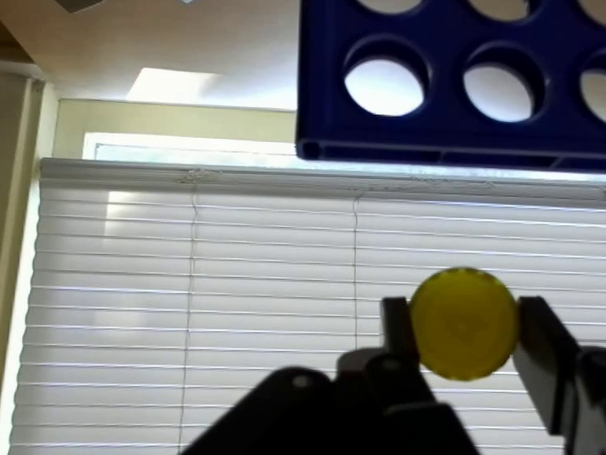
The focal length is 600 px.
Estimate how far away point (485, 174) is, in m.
0.760
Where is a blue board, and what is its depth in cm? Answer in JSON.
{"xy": [443, 40], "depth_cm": 17.3}
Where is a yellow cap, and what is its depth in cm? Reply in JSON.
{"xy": [462, 305], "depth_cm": 15.3}
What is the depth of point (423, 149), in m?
0.168
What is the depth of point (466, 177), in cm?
75.5
